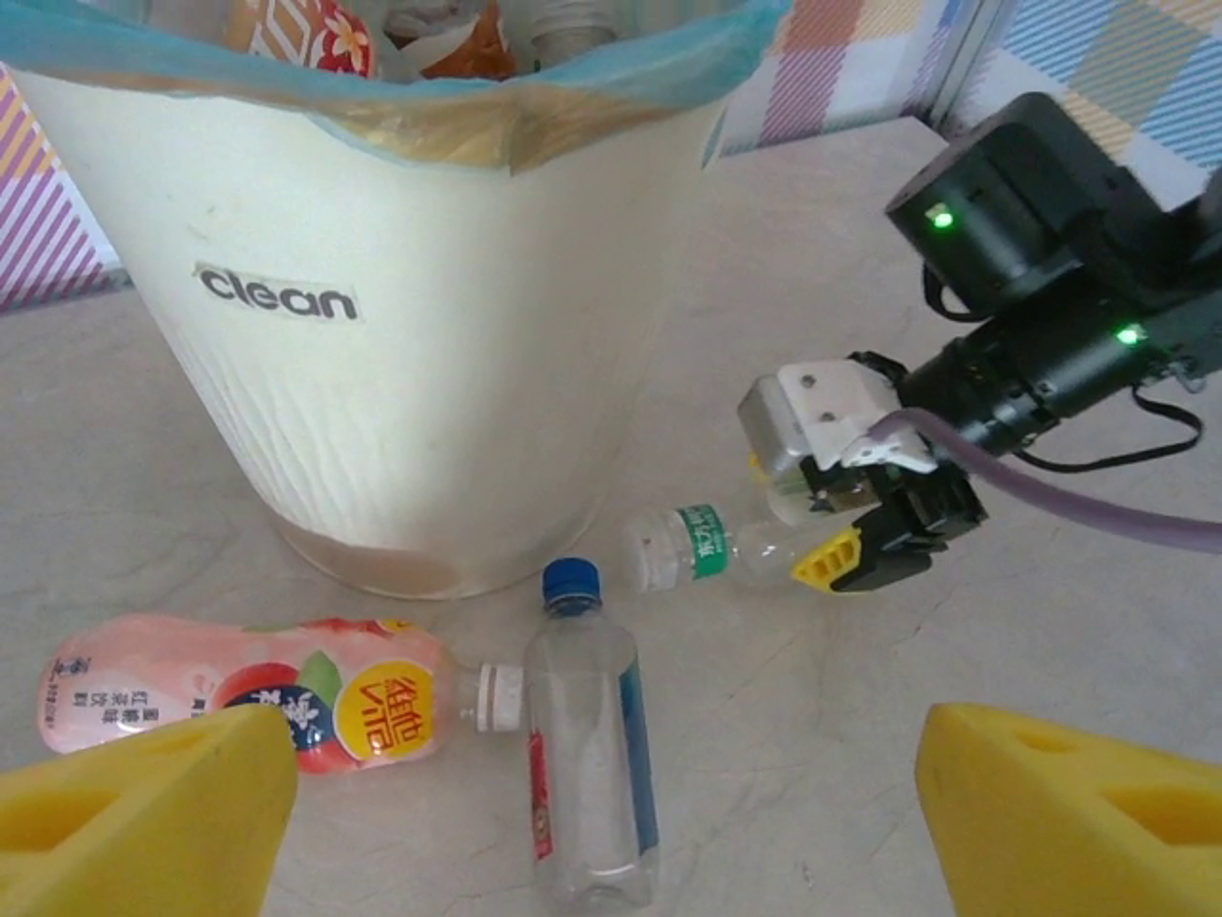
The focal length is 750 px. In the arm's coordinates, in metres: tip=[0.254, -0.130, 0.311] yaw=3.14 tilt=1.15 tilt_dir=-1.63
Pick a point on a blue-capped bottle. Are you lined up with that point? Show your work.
Blue-capped bottle: pixel (592, 784)
Where the gripper would land if lowered vertically: below the image
Error right in the image ≈ 0.025 m
Error up in the image ≈ 0.068 m
Image right, in the arm's axes = (cos(yaw), sin(yaw)) = (cos(3.14), sin(3.14)) = (-1.000, 0.002)
Image up, in the arm's axes = (-sin(yaw), cos(yaw)) = (-0.002, -1.000)
Move = error right × image right + error up × image up = 0.025 × (-1.000, 0.002) + 0.068 × (-0.002, -1.000) = (-0.025, -0.068) m
Goal = tip + move = (0.254, -0.130) + (-0.025, -0.068) = (0.229, -0.198) m
Distance to move = √((-0.025)² + (-0.068)²) = 0.072 m
Lined up (within 0.02 m)? 0.072 ≥ 0.02, so no
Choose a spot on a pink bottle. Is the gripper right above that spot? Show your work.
Pink bottle: pixel (371, 692)
Where the gripper would land if lowered vertically: below the image
Error right in the image ≈ -0.073 m
Error up in the image ≈ 0.097 m
Image right, in the arm's axes = (cos(yaw), sin(yaw)) = (cos(3.14), sin(3.14)) = (-1.000, 0.002)
Image up, in the arm's axes = (-sin(yaw), cos(yaw)) = (-0.002, -1.000)
Move = error right × image right + error up × image up = -0.073 × (-1.000, 0.002) + 0.097 × (-0.002, -1.000) = (0.073, -0.097) m
Goal = tip + move = (0.254, -0.130) + (0.073, -0.097) = (0.327, -0.227) m
Distance to move = √(0.073² + (-0.097)²) = 0.121 m
Lined up (within 0.02 m)? 0.121 ≥ 0.02, so no
